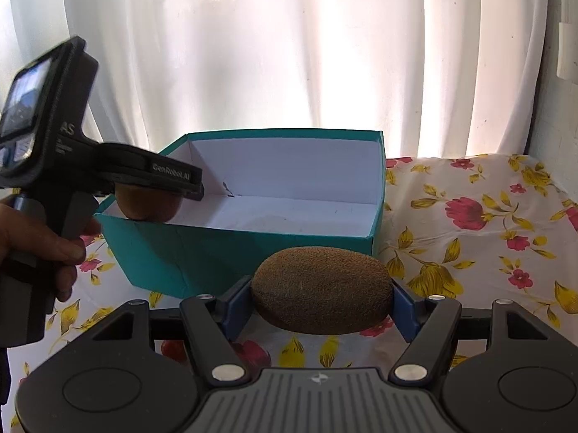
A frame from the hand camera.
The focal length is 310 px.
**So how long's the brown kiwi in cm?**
6

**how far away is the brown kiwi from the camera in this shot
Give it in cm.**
11

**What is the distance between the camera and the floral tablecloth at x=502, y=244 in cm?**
34

